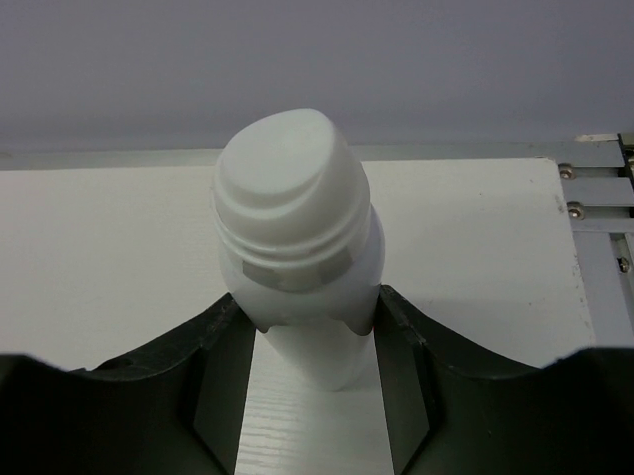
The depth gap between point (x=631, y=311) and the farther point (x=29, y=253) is 70 mm.
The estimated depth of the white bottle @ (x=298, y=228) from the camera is 71 mm.
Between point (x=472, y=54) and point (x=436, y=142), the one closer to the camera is point (x=472, y=54).
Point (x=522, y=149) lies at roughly 260 mm from the camera.
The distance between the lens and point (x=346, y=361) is 143 mm.
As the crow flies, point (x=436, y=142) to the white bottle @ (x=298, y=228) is 233 mm.
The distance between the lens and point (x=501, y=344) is 196 mm.
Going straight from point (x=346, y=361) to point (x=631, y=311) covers 163 mm.
